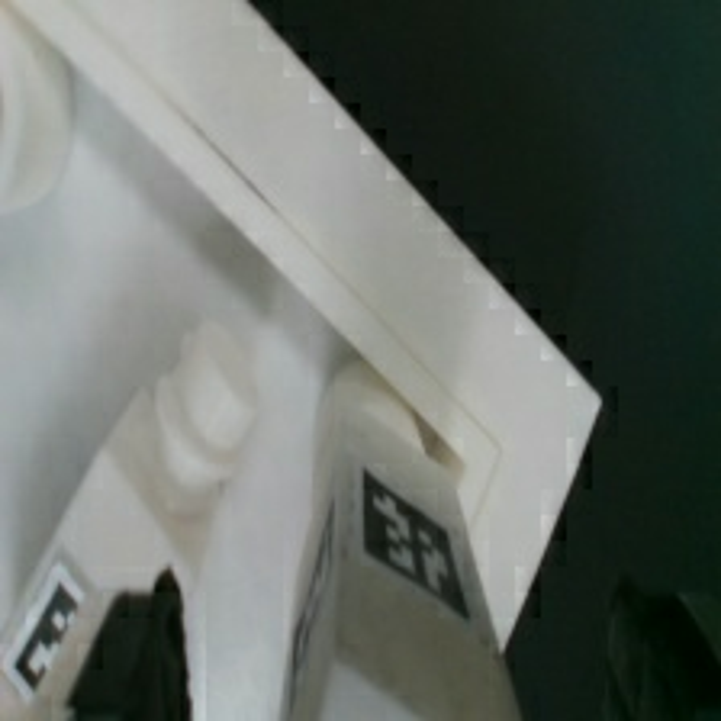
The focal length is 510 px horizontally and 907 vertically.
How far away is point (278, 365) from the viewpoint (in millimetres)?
155

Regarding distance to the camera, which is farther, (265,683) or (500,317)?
(265,683)

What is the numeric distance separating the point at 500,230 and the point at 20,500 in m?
0.153

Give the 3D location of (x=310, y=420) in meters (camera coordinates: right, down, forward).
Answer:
(-0.017, 0.011, 0.158)

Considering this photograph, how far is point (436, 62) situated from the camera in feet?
0.487

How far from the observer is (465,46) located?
0.148 m

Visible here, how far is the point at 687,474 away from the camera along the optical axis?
17.4 centimetres

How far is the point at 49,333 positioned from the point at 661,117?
186 mm

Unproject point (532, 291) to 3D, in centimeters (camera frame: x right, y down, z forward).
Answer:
(5.3, -1.1, 16.0)

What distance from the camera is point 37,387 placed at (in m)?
0.150

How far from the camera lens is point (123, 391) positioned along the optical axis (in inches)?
5.99

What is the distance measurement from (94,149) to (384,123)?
82mm

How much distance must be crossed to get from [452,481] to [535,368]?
0.029 m

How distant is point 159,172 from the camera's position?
145mm

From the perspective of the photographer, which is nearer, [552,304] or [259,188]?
[259,188]

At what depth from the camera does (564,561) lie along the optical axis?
0.175 meters

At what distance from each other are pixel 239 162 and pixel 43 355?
0.074 metres

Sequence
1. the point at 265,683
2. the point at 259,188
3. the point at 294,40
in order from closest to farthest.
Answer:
the point at 259,188 → the point at 294,40 → the point at 265,683

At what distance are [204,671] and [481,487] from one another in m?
0.096

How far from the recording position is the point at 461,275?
12.9 centimetres

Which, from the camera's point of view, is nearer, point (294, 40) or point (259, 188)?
point (259, 188)

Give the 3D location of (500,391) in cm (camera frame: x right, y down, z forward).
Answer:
(3.6, 0.5, 13.5)

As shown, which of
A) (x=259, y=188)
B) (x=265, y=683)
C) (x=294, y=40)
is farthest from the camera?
(x=265, y=683)
